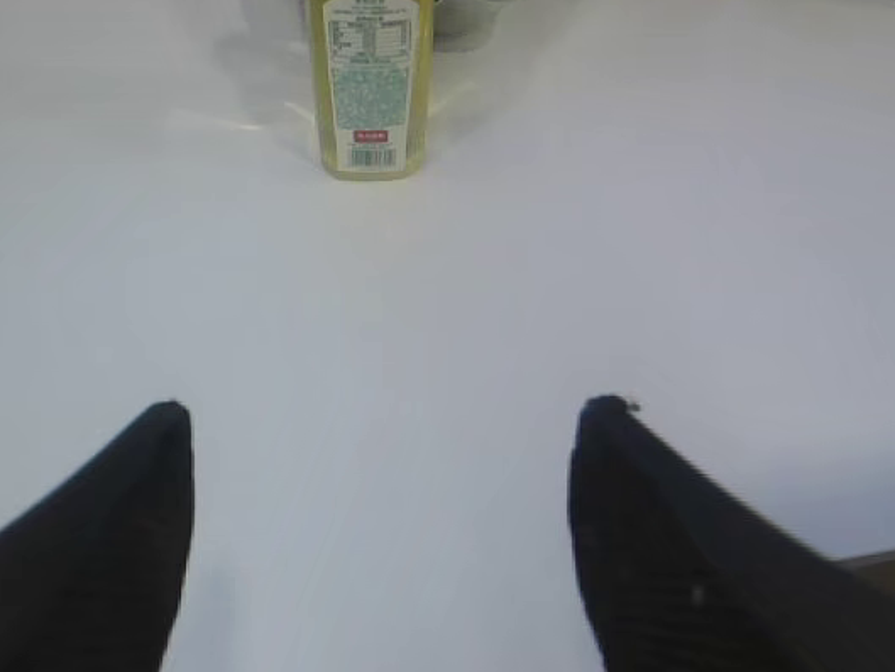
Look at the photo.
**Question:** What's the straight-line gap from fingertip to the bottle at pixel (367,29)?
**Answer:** About 29.3 centimeters straight-line.

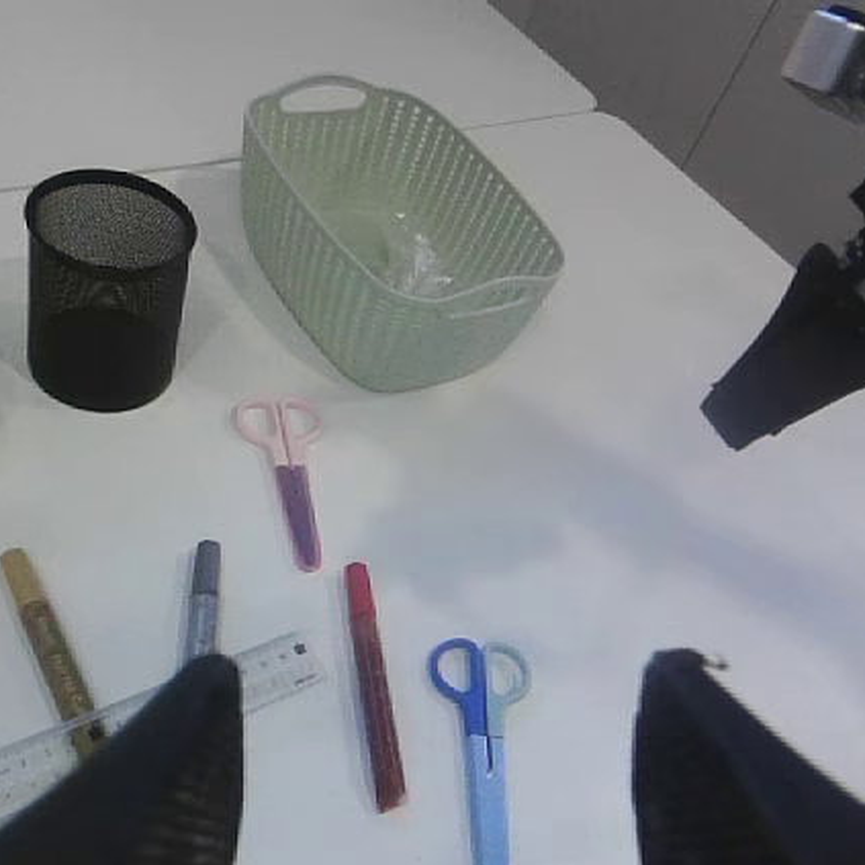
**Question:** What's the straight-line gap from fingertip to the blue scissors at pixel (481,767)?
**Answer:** About 37.4 centimeters straight-line.

